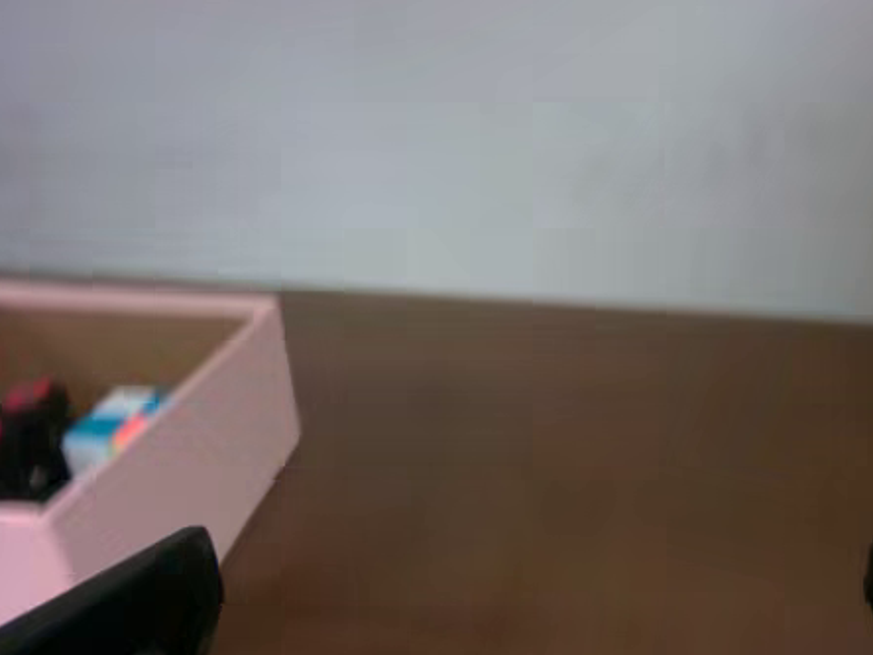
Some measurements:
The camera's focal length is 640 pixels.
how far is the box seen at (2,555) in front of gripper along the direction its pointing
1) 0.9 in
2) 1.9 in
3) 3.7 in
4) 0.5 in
3)
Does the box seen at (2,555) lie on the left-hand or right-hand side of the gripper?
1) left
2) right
1)
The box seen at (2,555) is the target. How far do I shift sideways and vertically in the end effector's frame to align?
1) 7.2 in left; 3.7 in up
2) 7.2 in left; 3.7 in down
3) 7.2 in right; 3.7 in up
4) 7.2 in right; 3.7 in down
2)
